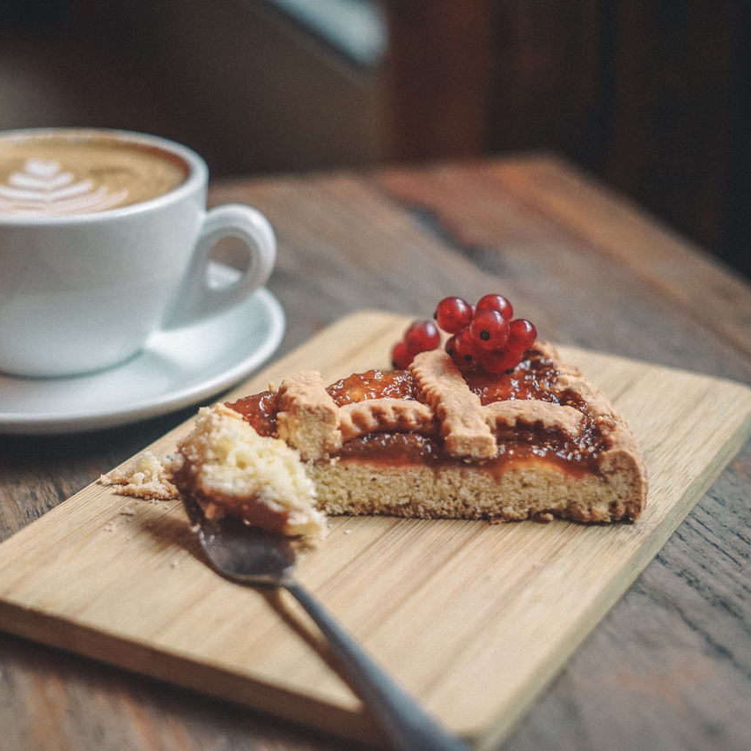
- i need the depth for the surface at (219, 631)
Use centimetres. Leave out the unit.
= 34.7
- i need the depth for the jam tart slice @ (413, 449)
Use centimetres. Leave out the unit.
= 39.5
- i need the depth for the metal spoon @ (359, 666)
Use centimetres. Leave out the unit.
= 32.8
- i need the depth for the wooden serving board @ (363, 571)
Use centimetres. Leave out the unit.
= 36.9
